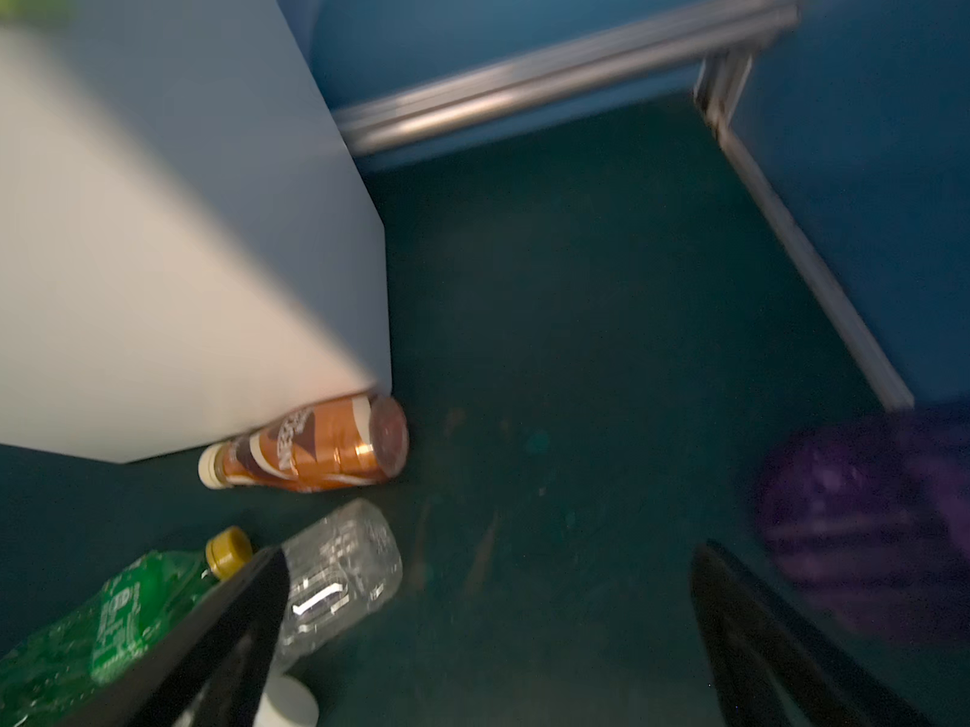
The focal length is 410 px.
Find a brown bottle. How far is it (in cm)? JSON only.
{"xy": [334, 445], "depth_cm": 27.4}
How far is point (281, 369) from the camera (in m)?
0.261
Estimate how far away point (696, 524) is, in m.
0.269
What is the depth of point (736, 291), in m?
0.331
